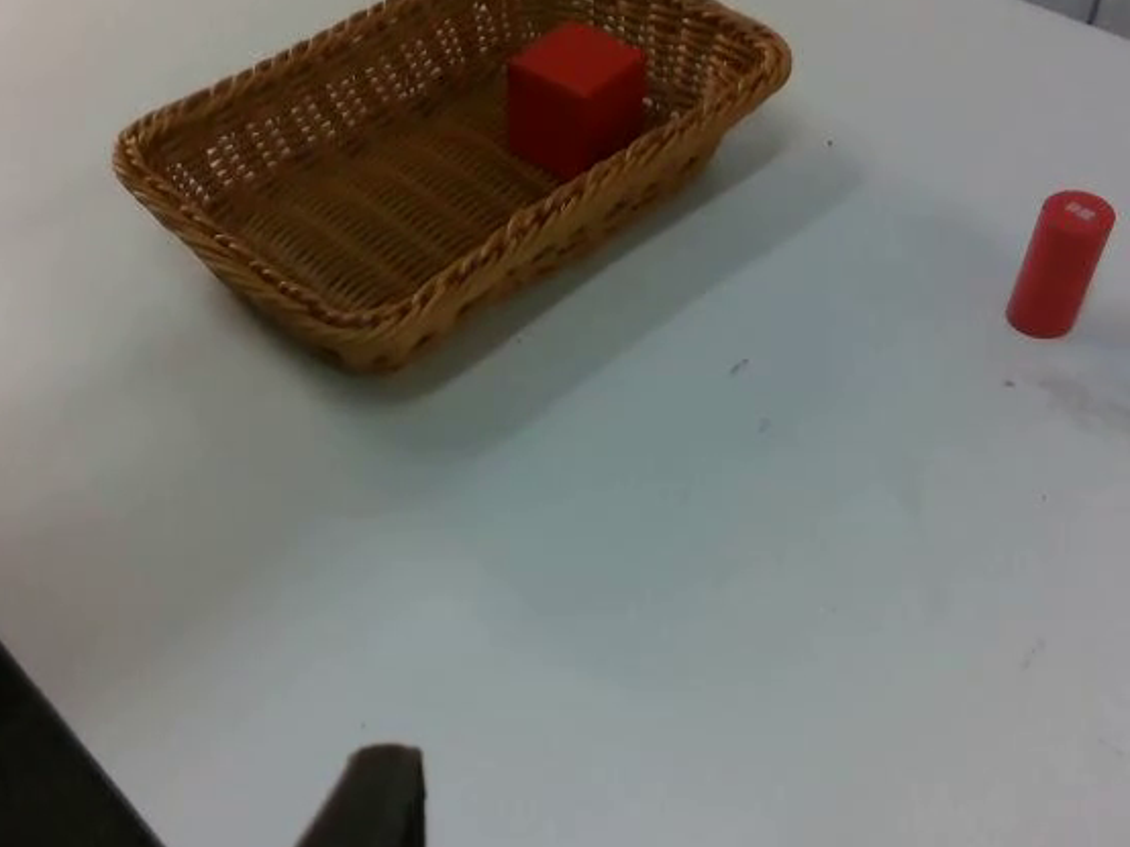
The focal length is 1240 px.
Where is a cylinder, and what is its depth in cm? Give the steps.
Pixel: (1061, 266)
Opposite edges: (1031, 335), (1086, 192)
Size in pixels = √((1086 - 1031)² + (335 - 192)²) = 153 px
Physical size ≈ 6.4 cm
Distance from the camera = focal length · physical size / size in pixels = 1240 · 6.4 / 153 = 51.9 cm
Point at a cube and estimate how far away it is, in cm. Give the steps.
Pixel: (576, 96)
Opposite edges: (506, 103), (647, 103)
Size in pixels = 647 - 506 = 141 px
Physical size ≈ 6.9 cm
Distance from the camera = focal length · physical size / size in pixels = 1240 · 6.9 / 141 = 60.7 cm
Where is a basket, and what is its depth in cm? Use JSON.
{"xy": [521, 231], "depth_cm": 53.2}
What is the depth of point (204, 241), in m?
0.530
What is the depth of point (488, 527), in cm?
49.9
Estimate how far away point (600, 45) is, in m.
0.605
